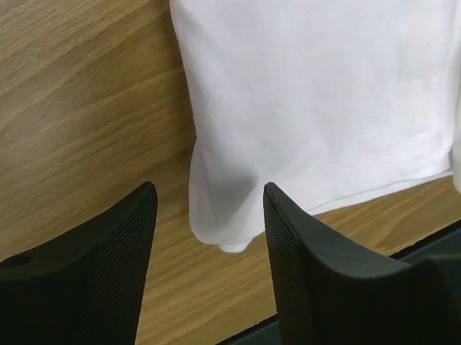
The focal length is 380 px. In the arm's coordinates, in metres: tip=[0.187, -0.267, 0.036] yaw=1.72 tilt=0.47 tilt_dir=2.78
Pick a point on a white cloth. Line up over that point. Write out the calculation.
White cloth: at (339, 32)
Where the gripper would land: (204, 182)
Error right in the picture ≈ 0.058 m
Error up in the picture ≈ 0.056 m
Picture right, in the arm's axes = (cos(yaw), sin(yaw)) = (cos(1.72), sin(1.72)) = (-0.149, 0.989)
Picture up, in the arm's axes = (-sin(yaw), cos(yaw)) = (-0.989, -0.149)
Move = error right × picture right + error up × picture up = 0.058 × (-0.149, 0.989) + 0.056 × (-0.989, -0.149) = (-0.064, 0.049) m
Goal = tip + move = (0.187, -0.267) + (-0.064, 0.049) = (0.123, -0.218) m
Length of the move = √((-0.064)² + 0.049²) = 0.081 m
Lined up before moving (within 0.02 m)? 0.081 ≥ 0.02, so no
